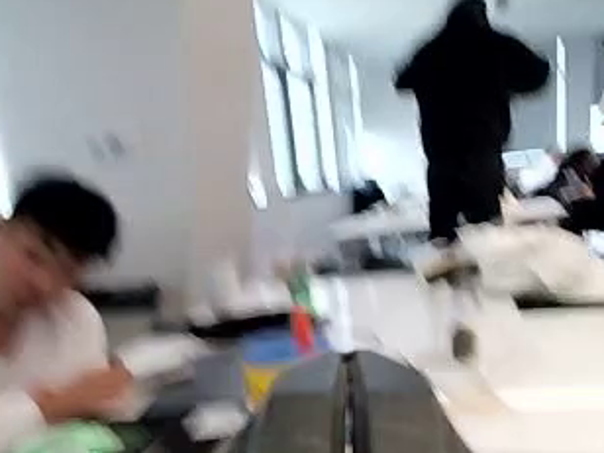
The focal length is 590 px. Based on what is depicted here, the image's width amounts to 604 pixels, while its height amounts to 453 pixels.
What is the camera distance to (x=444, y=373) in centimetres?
99.2

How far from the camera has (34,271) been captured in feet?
3.570

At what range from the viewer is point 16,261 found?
1.084m

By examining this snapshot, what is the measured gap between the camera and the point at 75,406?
1008 mm

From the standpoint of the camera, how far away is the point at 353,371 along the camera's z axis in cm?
8.4

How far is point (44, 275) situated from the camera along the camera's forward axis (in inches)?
42.98

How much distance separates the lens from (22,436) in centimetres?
90.5
